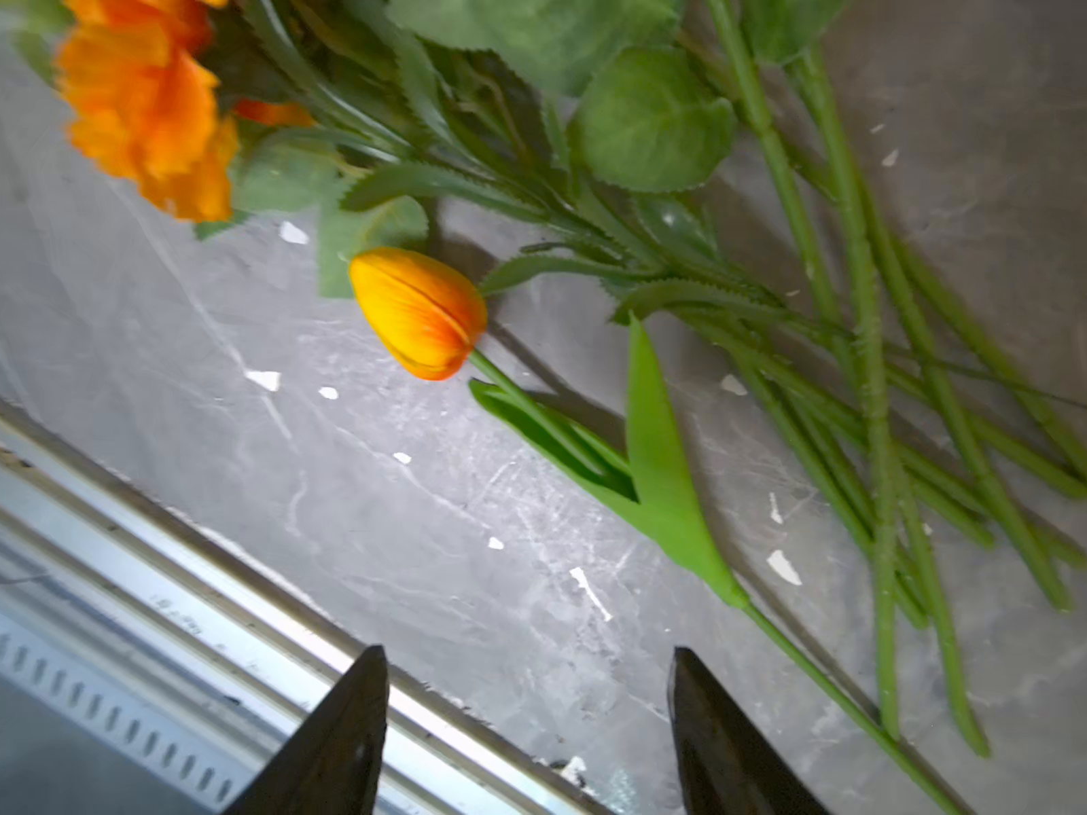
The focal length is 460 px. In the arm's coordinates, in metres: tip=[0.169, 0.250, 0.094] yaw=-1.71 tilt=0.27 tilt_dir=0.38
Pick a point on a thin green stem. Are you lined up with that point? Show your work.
Thin green stem: at (893, 748)
Spot straight below the gripper: (554, 494)
Offset right in the image ≈ 0.138 m
Offset up in the image ≈ -0.093 m
Image right, in the arm's axes = (cos(yaw), sin(yaw)) = (cos(-1.71), sin(-1.71)) = (-0.139, -0.990)
Image up, in the arm's axes = (-sin(yaw), cos(yaw)) = (0.990, -0.139)
Move = offset right * image right + offset up * image up = 0.138 * (-0.139, -0.990) + (-0.093) * (0.990, -0.139) = (-0.111, -0.124) m
Target = tip + move = (0.169, 0.250) + (-0.111, -0.124) = (0.058, 0.126) m
Distance to move = sqrt((-0.111)^2 + (-0.124)^2) = 0.166 m
Lined up (within 0.02 m)? 0.166 >= 0.02, so no
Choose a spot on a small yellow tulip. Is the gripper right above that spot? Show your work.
Small yellow tulip: at (422, 307)
Spot straight below the gripper: (554, 494)
Offset right in the image ≈ -0.039 m
Offset up in the image ≈ 0.067 m
Image right, in the arm's axes = (cos(yaw), sin(yaw)) = (cos(-1.71), sin(-1.71)) = (-0.139, -0.990)
Image up, in the arm's axes = (-sin(yaw), cos(yaw)) = (0.990, -0.139)
Move = offset right * image right + offset up * image up = -0.039 * (-0.139, -0.990) + 0.067 * (0.990, -0.139) = (0.072, 0.029) m
Target = tip + move = (0.169, 0.250) + (0.072, 0.029) = (0.241, 0.279) m
Distance to move = sqrt(0.072^2 + 0.029^2) = 0.078 m
Lined up (within 0.02 m)? 0.078 >= 0.02, so no
